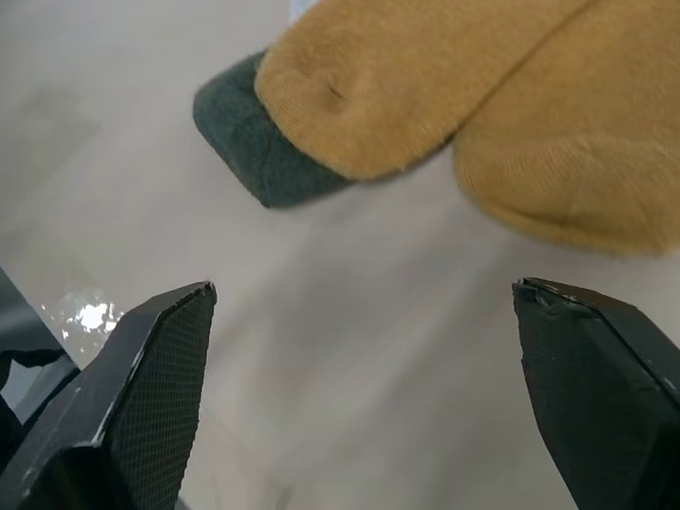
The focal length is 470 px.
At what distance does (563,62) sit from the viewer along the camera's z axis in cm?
13.2

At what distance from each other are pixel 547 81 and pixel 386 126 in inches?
1.80

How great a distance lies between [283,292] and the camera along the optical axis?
14.1 cm

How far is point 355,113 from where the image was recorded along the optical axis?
137 millimetres

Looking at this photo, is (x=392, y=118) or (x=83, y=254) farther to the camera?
(x=83, y=254)

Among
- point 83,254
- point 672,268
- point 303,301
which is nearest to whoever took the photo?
point 672,268

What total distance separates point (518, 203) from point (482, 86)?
0.037 metres

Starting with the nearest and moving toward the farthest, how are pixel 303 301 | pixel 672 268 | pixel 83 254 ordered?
pixel 672 268 < pixel 303 301 < pixel 83 254

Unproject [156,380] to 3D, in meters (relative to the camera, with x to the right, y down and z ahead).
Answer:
(-0.027, 0.019, 0.068)

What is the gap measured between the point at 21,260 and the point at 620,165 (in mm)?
205

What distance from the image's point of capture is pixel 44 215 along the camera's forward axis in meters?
0.185

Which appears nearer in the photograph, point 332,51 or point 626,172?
point 626,172

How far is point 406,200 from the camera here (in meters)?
0.139

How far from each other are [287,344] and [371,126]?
68 mm

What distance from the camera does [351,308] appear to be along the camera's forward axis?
0.443 feet

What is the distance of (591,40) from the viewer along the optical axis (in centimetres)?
13.3

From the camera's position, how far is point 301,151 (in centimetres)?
14.2

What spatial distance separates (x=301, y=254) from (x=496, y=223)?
0.188ft

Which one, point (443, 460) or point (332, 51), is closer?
point (443, 460)

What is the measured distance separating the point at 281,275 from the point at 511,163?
0.239ft

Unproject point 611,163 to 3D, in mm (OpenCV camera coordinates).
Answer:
(66, -22, 114)

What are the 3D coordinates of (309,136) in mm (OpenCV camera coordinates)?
(-9, -36, 140)

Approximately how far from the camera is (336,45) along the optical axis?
0.145m
